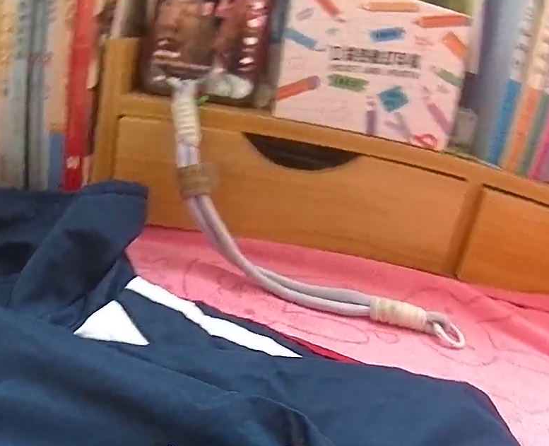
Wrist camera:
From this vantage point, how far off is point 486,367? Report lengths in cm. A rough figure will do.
27 centimeters

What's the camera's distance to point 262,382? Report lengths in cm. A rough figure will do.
17 centimeters

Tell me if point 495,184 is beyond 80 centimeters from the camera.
no

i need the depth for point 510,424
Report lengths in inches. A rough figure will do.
9 inches

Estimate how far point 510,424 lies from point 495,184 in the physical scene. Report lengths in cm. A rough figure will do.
17 centimeters

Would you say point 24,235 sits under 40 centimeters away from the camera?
yes

